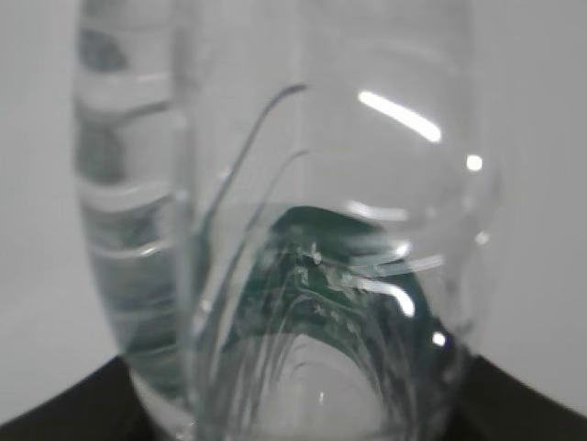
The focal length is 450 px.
more distant: the point at (25,84) or the point at (127,423) - the point at (25,84)
the point at (30,62) or the point at (548,45) farther away - the point at (548,45)
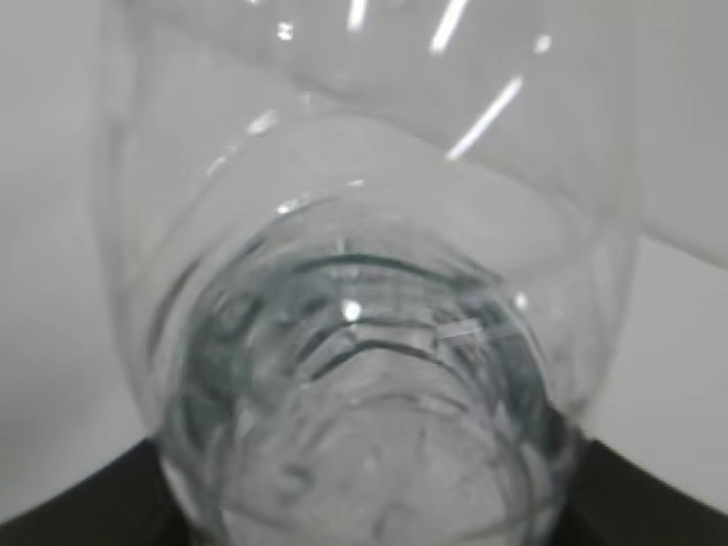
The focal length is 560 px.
more distant: the point at (689,178) or the point at (9,308) - the point at (689,178)
the point at (35,375) or the point at (703,87) farther away - the point at (703,87)
